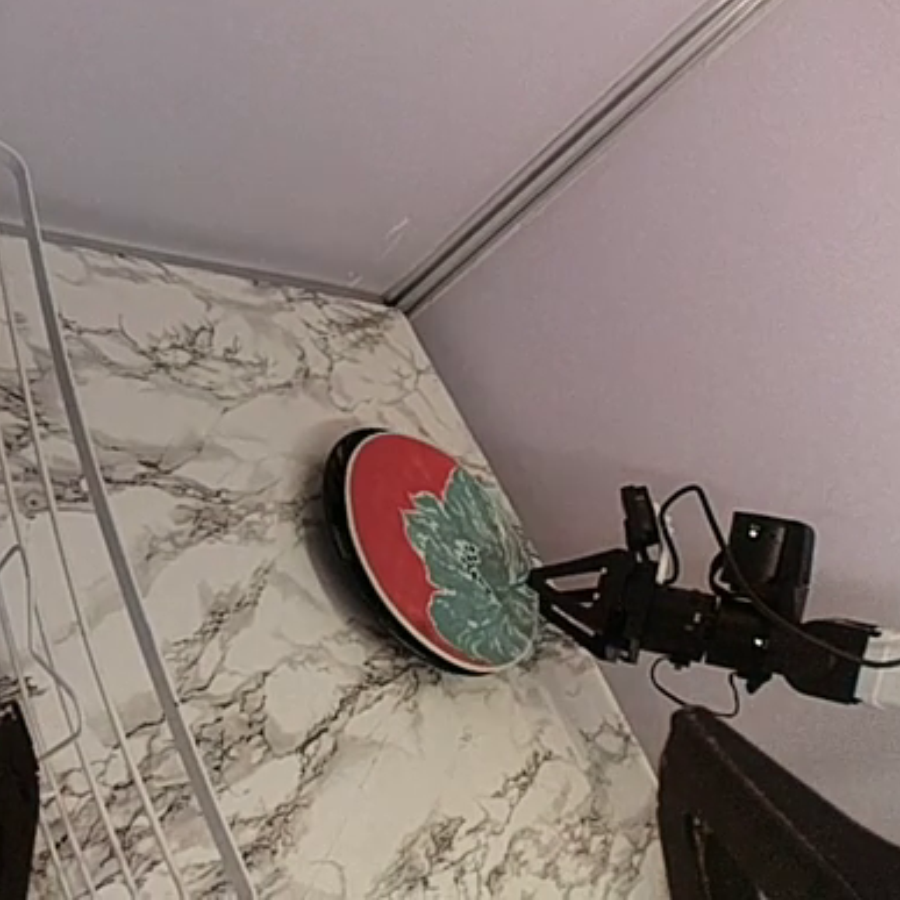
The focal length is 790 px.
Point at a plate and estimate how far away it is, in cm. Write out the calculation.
Position in the image: (440, 552)
Endpoints: (366, 431), (507, 666)
Size in pixels = sqrt((507 - 366)**2 + (666 - 431)**2) = 274 px
True size ~ 21.6 cm
Distance = focal length * true size / size in pixels = 790 * 21.6 / 274 = 62.3 cm
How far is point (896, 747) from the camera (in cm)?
54.9
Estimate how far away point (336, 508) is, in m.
0.557
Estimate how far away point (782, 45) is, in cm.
67.5
